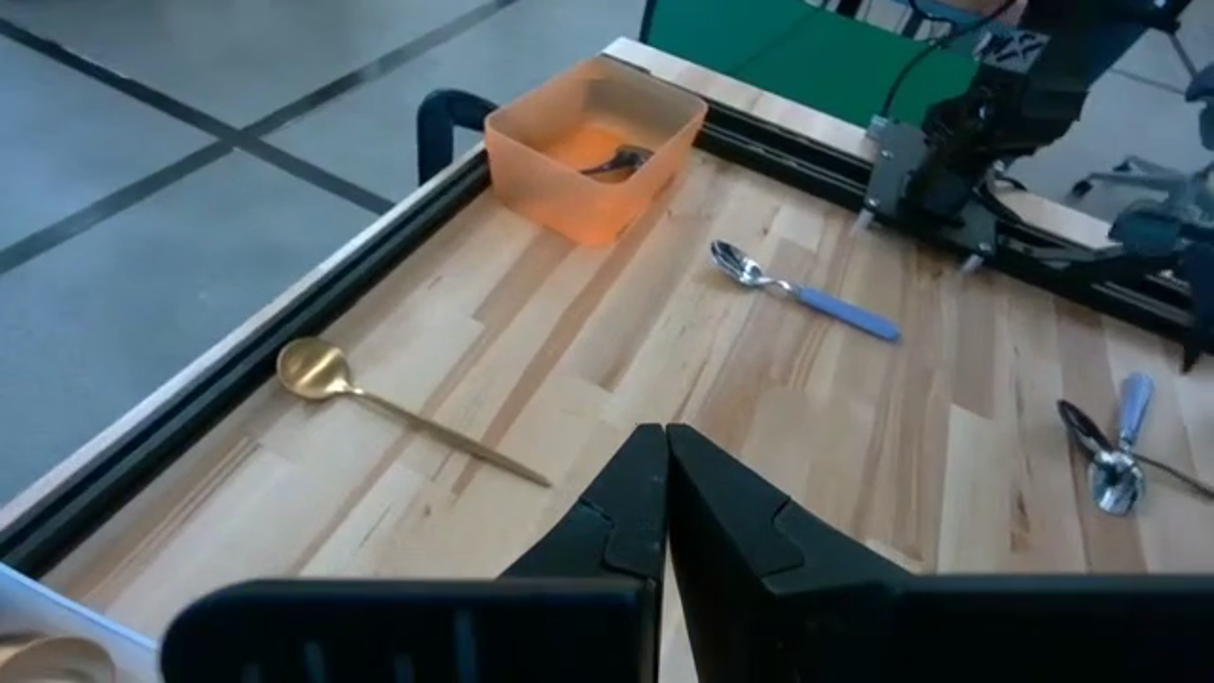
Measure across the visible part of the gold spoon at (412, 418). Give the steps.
Actual size: about 17.8 cm
Endpoints: (279, 352), (549, 487)
Size in pixels = sqrt((549 - 279)^2 + (487 - 352)^2) = 302 px
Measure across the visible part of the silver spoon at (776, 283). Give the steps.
Actual size: about 16.3 cm
Endpoints: (712, 252), (896, 341)
Size in pixels = sqrt((896 - 712)^2 + (341 - 252)^2) = 204 px
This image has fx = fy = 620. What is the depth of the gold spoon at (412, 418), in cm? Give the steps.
Depth = focal length * actual size / size in pixels = 620 * 17.8 / 302 = 36.5 cm
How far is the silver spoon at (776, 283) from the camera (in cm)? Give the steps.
Depth = focal length * actual size / size in pixels = 620 * 16.3 / 204 = 49.5 cm
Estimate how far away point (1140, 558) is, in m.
0.395
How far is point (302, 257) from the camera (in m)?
1.631
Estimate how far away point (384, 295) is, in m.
0.429
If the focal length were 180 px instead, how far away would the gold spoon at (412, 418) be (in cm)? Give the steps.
Depth = focal length * actual size / size in pixels = 180 * 17.8 / 302 = 10.6 cm
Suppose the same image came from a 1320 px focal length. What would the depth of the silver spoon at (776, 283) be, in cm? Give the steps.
Depth = focal length * actual size / size in pixels = 1320 * 16.3 / 204 = 105.5 cm
